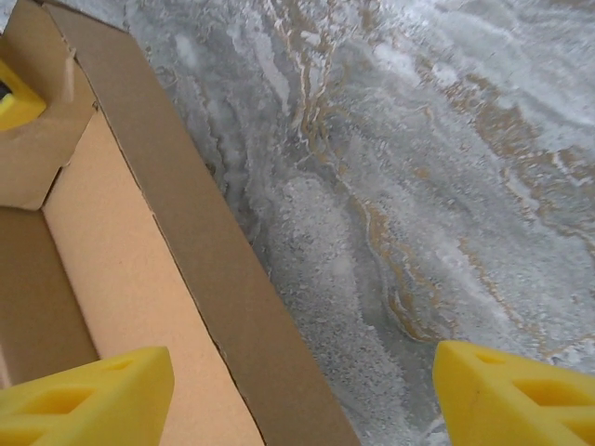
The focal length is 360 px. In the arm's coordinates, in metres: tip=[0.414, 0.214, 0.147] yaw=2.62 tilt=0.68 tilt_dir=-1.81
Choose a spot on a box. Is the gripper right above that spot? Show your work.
Box: at (126, 255)
Where the gripper would land: (349, 326)
Gap right in the picture ~ -0.132 m
Gap up in the picture ~ 0.044 m
Picture right, in the arm's axes = (cos(yaw), sin(yaw)) = (cos(2.62), sin(2.62)) = (-0.867, 0.498)
Picture up, in the arm's axes = (-sin(yaw), cos(yaw)) = (-0.498, -0.867)
Move = gap right * picture right + gap up * picture up = -0.132 * (-0.867, 0.498) + 0.044 * (-0.498, -0.867) = (0.093, -0.104) m
Goal = tip + move = (0.414, 0.214) + (0.093, -0.104) = (0.507, 0.110) m
Length of the move = sqrt(0.093**2 + (-0.104)**2) = 0.140 m
Lined up (within 0.02 m)? 0.140 >= 0.02, so no
